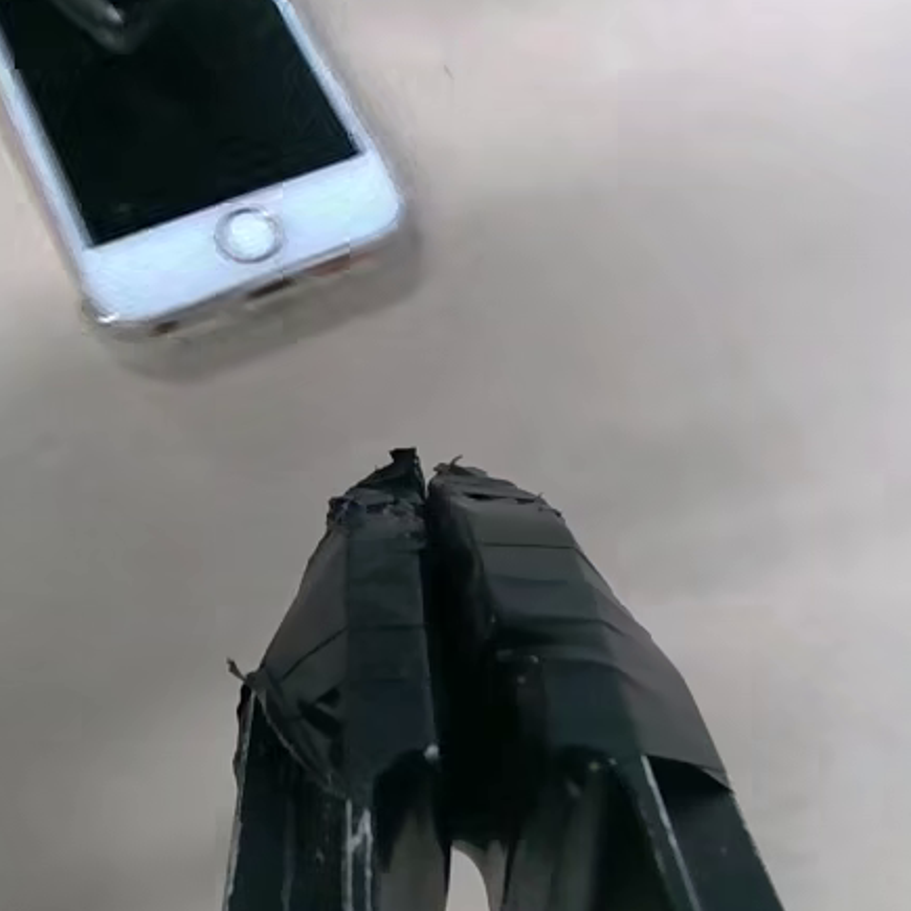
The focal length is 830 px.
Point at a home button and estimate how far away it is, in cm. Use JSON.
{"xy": [248, 235], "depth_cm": 13.5}
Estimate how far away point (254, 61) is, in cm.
14.5
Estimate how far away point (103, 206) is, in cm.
13.3
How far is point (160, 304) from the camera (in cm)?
13.0
